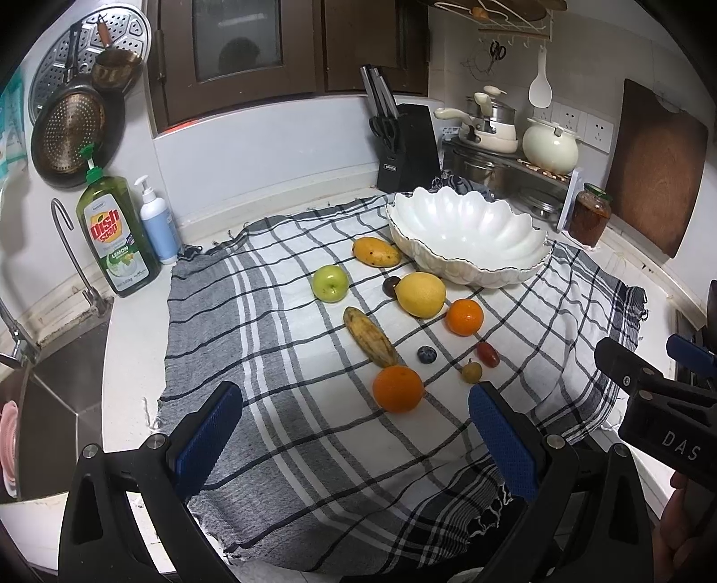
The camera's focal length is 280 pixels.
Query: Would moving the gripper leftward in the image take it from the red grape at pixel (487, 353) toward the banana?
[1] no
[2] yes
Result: [2]
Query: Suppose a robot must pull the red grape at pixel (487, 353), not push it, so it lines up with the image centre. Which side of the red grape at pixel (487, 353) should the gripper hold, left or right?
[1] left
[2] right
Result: [1]
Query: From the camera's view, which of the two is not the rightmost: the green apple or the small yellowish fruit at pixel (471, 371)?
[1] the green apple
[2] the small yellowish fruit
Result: [1]
